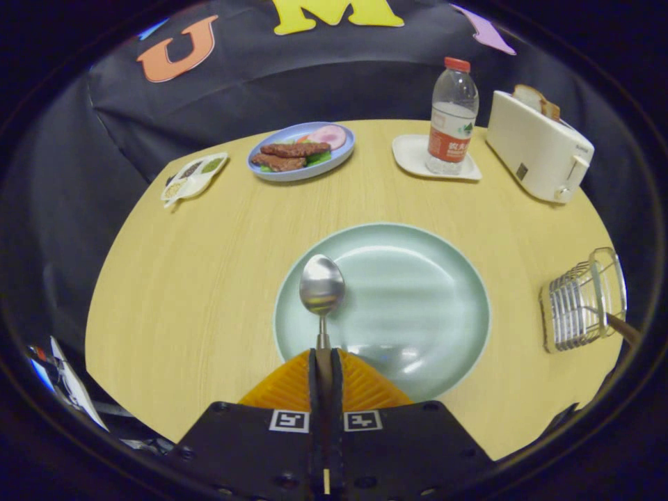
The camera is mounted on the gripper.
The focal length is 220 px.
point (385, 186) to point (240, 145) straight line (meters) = 0.434
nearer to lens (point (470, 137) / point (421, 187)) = point (470, 137)
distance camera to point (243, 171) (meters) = 0.411
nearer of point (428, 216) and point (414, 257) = point (414, 257)
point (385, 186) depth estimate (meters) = 0.320
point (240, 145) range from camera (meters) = 0.503
